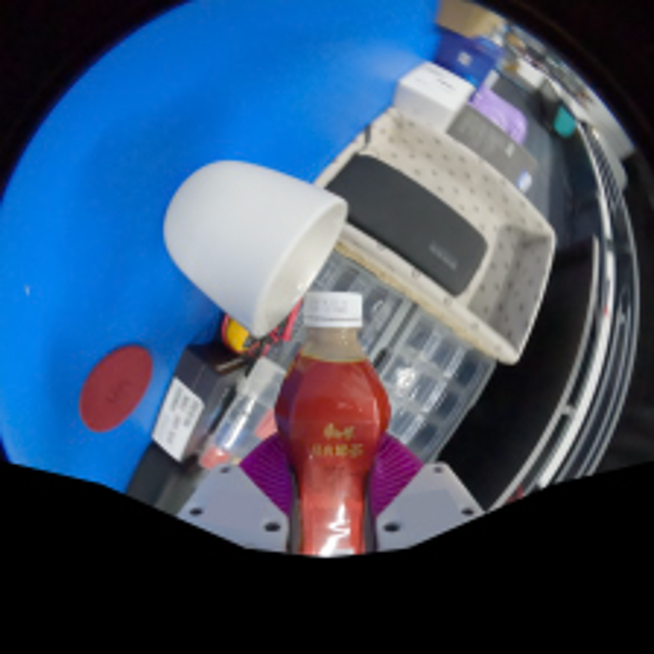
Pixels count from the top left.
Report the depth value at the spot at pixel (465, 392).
14.3 inches

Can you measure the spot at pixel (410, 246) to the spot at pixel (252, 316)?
9.1 inches

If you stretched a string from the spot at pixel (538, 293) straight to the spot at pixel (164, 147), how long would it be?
17.3 inches

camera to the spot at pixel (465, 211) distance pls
14.1 inches

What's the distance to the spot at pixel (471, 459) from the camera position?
13.4 inches

